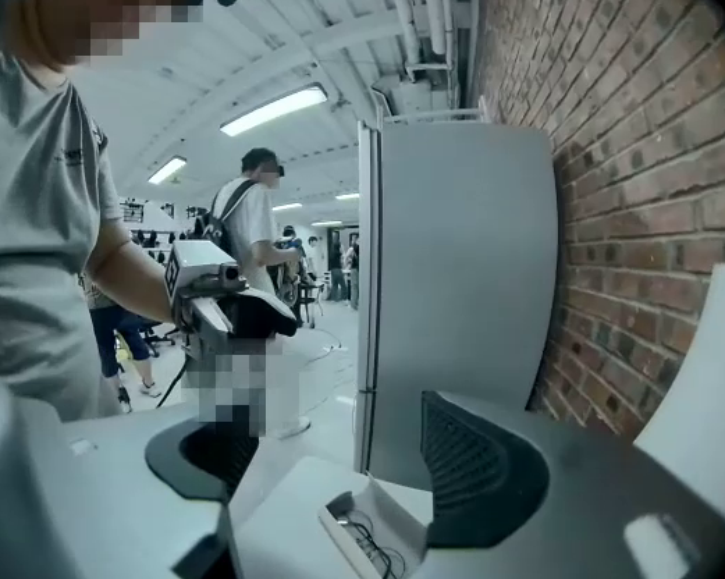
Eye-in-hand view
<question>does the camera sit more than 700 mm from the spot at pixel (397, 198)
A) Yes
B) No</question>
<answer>B) No</answer>
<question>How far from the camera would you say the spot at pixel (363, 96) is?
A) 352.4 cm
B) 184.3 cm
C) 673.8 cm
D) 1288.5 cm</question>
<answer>B) 184.3 cm</answer>
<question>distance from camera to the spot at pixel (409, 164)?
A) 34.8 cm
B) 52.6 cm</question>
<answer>B) 52.6 cm</answer>
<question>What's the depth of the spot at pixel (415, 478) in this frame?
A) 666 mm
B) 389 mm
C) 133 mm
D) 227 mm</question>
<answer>A) 666 mm</answer>
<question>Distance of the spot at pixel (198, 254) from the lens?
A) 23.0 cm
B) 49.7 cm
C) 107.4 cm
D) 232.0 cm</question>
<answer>A) 23.0 cm</answer>
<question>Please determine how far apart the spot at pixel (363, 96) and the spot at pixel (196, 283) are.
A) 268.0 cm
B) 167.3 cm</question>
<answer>A) 268.0 cm</answer>
